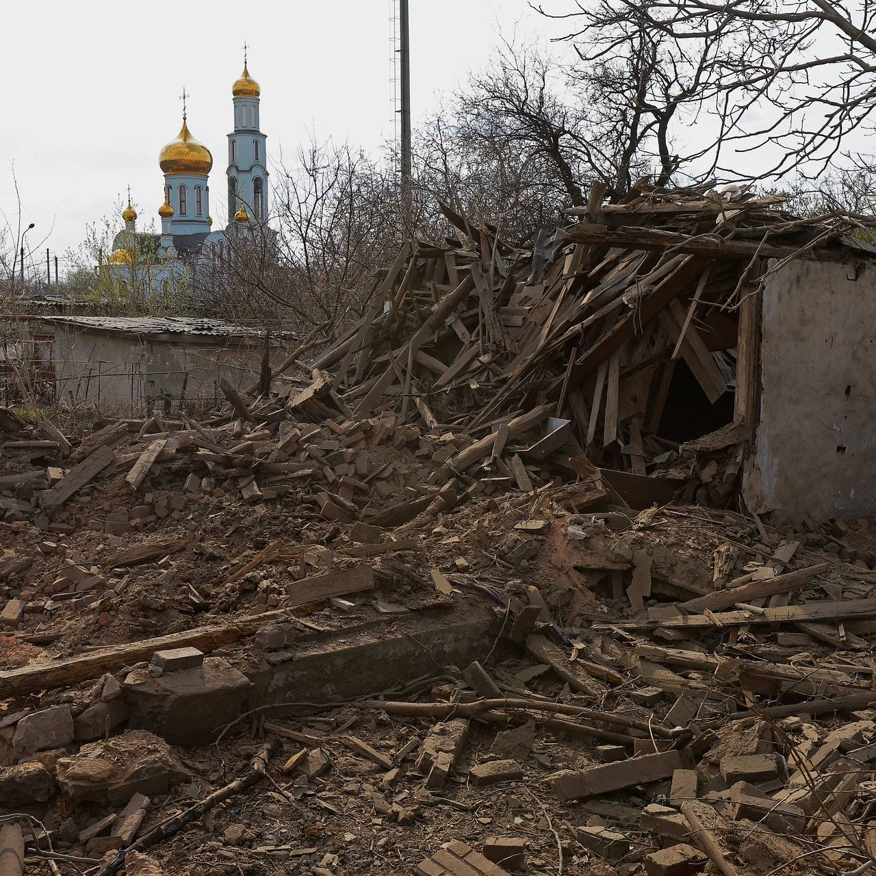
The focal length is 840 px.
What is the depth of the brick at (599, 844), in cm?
392.2
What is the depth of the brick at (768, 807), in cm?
393.6
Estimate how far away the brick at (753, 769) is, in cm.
436.3
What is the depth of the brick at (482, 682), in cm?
541.4
